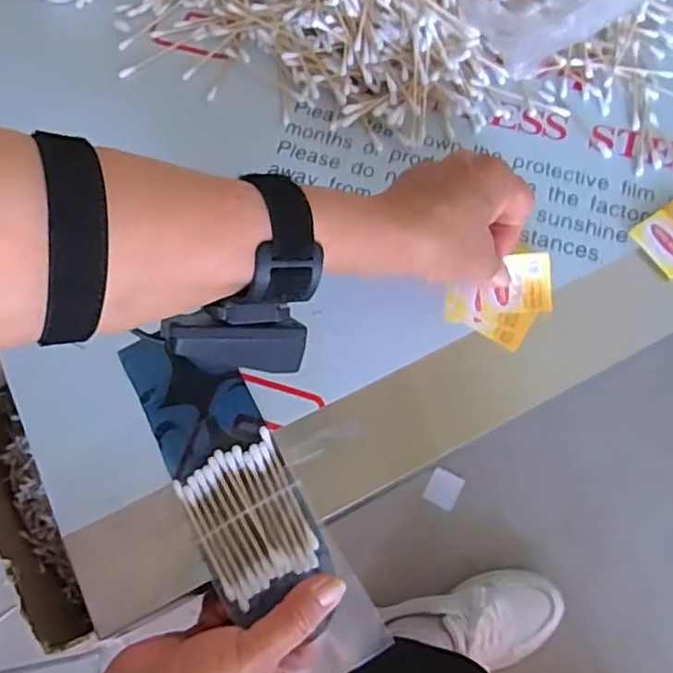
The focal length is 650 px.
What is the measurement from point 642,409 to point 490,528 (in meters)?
0.261

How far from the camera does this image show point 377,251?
319mm

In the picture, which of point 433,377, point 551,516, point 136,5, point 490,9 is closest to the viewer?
point 433,377

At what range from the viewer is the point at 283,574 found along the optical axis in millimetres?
341

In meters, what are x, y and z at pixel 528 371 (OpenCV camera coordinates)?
(0.115, 0.021, 0.389)

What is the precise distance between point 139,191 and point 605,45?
37.8cm

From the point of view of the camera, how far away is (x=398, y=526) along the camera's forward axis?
30.34 inches

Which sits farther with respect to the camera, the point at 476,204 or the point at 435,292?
the point at 435,292

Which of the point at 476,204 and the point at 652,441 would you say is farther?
the point at 652,441

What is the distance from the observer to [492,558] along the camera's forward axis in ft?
2.586

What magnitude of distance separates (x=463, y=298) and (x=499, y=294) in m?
0.023

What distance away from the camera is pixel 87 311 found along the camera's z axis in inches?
10.50

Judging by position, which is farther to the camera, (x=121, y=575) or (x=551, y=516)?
(x=551, y=516)

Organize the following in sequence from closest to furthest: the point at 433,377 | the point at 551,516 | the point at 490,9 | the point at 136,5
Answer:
the point at 433,377, the point at 490,9, the point at 136,5, the point at 551,516

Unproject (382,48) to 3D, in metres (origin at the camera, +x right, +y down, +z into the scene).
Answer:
(0.031, -0.195, 0.437)

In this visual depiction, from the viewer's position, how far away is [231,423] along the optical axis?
37.6 centimetres

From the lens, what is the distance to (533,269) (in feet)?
1.301

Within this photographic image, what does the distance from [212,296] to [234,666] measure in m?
0.168

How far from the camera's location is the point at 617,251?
41.7 cm

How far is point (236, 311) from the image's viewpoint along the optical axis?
1.047ft

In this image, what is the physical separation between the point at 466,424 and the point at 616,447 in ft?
1.829

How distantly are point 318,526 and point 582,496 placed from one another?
0.586 metres

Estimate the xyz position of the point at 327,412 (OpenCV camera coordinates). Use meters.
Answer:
(-0.005, 0.045, 0.376)
